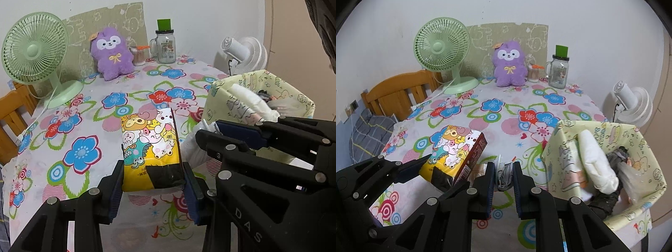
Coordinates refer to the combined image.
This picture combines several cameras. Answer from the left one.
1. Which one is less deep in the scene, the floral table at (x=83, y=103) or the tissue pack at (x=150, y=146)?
Looks like the tissue pack.
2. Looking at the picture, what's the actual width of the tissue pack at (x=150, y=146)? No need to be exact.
0.04 meters or so.
